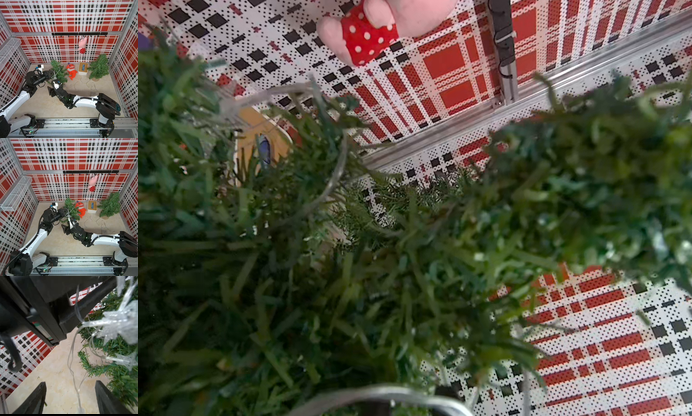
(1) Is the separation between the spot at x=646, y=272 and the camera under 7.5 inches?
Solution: yes
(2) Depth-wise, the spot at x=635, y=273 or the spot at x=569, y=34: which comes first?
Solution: spot at x=635, y=273
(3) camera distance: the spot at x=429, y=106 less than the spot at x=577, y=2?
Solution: no
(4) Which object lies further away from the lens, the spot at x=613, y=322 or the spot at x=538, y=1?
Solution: spot at x=613, y=322
